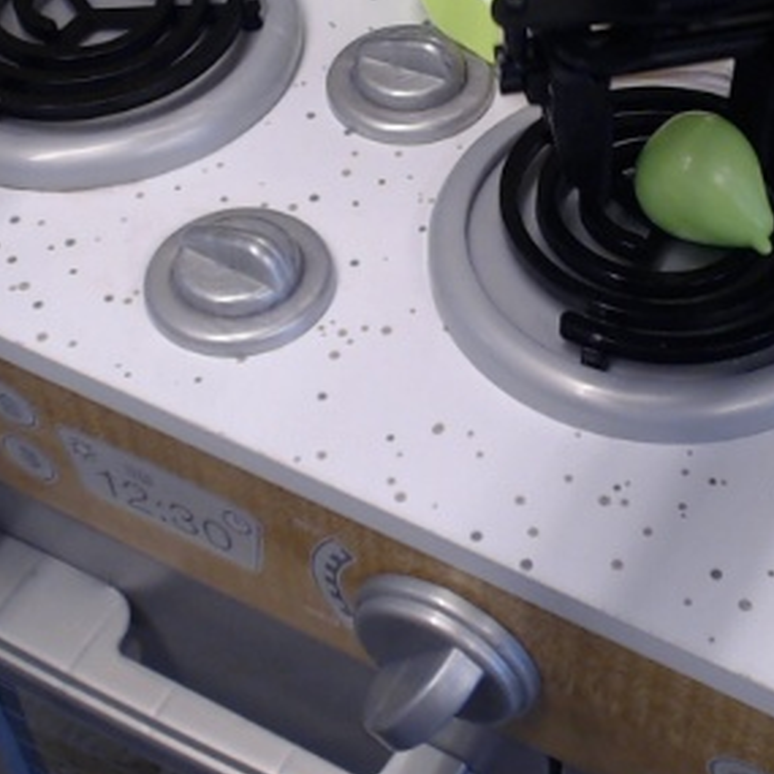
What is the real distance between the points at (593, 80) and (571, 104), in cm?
0.9
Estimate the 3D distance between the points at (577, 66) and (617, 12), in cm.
1.8
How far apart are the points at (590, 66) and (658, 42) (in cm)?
2.0
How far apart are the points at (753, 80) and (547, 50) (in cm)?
7.8
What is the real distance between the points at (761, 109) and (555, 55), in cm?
7.7
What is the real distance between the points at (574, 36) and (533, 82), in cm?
1.8
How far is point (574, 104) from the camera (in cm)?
42.2
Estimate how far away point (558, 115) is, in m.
0.424
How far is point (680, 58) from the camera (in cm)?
43.3
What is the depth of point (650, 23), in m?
0.431
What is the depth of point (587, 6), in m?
0.409
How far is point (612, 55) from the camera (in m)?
0.426
